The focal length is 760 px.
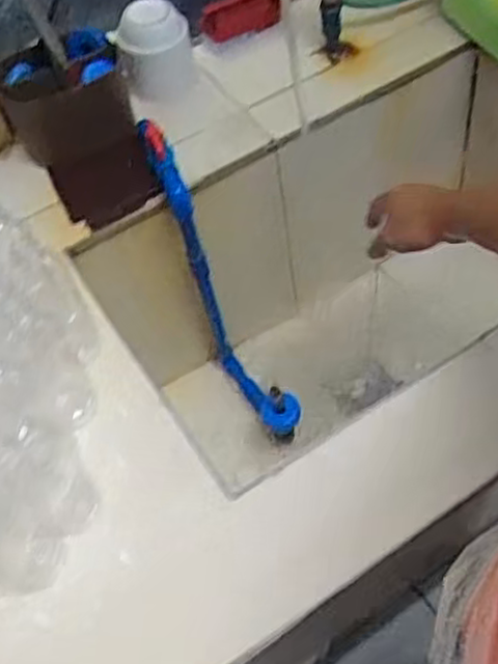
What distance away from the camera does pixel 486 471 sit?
75.2cm

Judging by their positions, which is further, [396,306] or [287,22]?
[396,306]

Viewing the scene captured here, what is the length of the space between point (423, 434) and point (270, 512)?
0.583ft

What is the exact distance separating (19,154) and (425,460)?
69.7 centimetres

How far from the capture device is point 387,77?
112.6cm

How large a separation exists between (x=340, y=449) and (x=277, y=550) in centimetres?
11.8

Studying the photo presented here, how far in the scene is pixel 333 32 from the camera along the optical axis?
3.859ft

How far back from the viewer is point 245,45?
4.044 ft

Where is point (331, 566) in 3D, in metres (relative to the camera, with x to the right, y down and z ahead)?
(0.081, 0.231, 0.742)

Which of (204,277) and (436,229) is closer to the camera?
(436,229)

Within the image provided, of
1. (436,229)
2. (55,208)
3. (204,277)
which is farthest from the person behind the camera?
(204,277)

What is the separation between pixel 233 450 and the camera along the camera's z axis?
1.203 metres

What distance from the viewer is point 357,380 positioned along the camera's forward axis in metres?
1.300

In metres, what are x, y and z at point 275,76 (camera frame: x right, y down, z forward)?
(0.043, -0.402, 1.213)

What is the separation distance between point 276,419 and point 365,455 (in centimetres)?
36.4

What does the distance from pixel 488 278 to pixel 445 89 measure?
34.3 centimetres

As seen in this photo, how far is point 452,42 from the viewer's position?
3.824 ft

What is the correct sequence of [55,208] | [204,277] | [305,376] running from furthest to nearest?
1. [305,376]
2. [204,277]
3. [55,208]

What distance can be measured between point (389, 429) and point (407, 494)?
71 mm

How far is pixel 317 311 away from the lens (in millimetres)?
1376

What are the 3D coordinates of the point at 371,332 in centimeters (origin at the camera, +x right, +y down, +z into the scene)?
(21.9, 0.1, 134.9)

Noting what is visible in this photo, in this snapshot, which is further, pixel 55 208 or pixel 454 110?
pixel 454 110

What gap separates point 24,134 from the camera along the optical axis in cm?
104.9
